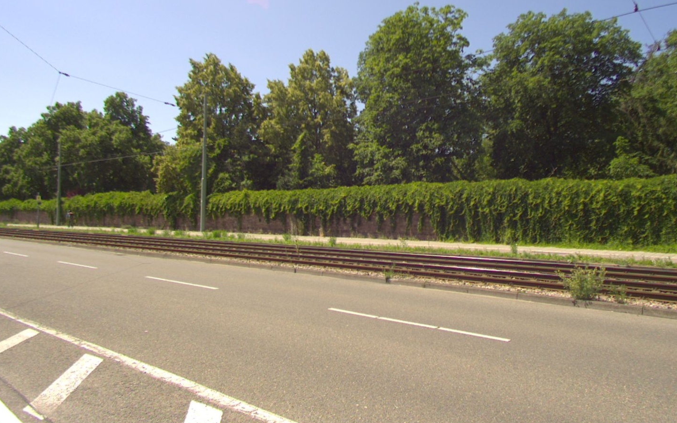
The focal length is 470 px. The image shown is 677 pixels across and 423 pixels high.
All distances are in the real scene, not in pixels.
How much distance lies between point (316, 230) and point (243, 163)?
12869 millimetres

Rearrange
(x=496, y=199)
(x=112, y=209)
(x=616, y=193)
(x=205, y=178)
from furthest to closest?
(x=112, y=209) > (x=205, y=178) > (x=496, y=199) > (x=616, y=193)

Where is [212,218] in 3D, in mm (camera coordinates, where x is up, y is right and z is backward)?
(-485, -9670, -37106)

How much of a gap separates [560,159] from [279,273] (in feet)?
72.5

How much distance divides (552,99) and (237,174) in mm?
24487

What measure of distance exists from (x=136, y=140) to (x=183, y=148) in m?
34.1

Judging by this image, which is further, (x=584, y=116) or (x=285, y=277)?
(x=584, y=116)

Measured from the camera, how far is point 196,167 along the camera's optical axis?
38984mm

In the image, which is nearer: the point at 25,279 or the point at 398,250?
the point at 25,279

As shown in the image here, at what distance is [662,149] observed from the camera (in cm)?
3795

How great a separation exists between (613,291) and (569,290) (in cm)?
183

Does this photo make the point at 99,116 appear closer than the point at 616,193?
No

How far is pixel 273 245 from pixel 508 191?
1160 cm

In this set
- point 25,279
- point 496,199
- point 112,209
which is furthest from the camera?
point 112,209

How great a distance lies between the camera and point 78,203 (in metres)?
54.8

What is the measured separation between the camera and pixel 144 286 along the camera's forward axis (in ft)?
33.0

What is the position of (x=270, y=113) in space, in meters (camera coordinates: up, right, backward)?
(8.56, -6.03, -42.77)

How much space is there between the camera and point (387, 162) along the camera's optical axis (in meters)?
27.1

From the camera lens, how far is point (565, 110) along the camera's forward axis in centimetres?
2578

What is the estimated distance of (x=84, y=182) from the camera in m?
65.3

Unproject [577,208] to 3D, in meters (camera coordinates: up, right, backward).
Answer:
(0.13, 9.88, -18.98)

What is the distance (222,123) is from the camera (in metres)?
43.7

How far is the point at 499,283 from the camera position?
411 inches
